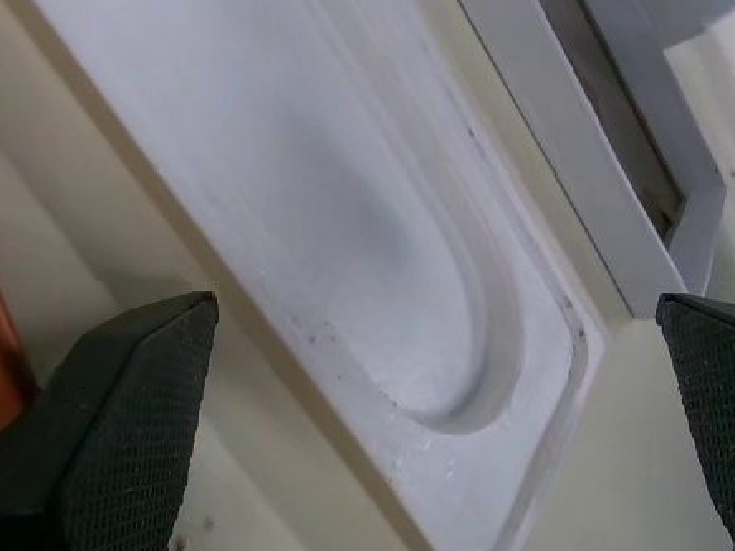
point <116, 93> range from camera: 109 mm
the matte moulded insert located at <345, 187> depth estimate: 145 mm
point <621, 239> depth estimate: 226 mm
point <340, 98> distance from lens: 151 mm
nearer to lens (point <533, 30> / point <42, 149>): point <42, 149>
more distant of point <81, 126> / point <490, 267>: point <490, 267>
